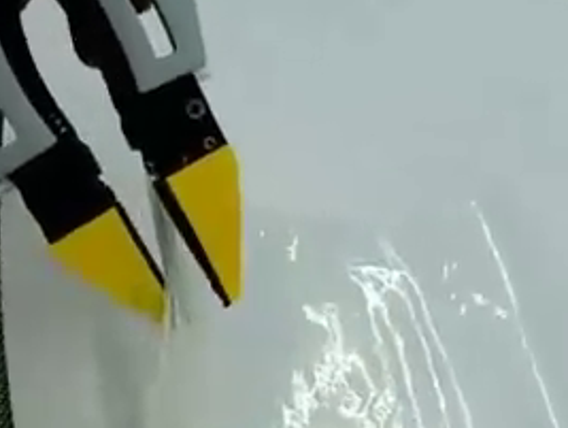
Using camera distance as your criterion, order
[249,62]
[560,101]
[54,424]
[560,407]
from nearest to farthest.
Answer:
[54,424], [560,407], [249,62], [560,101]

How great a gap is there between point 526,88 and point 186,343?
0.359m

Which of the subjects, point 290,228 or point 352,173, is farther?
point 352,173

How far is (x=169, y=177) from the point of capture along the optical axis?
0.120m

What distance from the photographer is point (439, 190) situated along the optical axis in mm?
250

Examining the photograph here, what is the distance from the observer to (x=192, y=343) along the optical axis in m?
0.173

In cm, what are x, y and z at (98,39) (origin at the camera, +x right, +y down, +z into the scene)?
(-4.8, -4.8, 10.7)

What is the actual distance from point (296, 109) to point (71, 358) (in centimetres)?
19.4

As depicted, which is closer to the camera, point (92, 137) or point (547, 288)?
point (547, 288)

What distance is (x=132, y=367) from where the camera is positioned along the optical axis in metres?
0.163

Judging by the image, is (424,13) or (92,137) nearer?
(92,137)

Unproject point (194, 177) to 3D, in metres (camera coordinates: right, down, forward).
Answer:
(-0.025, -0.010, 0.122)

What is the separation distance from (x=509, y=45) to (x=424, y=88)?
0.183m

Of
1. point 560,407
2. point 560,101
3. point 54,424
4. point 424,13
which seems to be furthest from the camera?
point 424,13

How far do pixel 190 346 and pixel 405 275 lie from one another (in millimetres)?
105

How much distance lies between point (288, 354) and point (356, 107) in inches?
6.85

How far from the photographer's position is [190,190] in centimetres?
12.3

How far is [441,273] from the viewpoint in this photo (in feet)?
0.699

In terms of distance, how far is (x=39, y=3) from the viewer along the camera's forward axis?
0.355 metres

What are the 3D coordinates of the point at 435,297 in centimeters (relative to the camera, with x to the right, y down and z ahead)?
(7.3, 3.8, 20.4)

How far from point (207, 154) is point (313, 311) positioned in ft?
0.315

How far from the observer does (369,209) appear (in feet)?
0.762

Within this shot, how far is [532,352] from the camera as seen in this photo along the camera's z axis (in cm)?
19.1
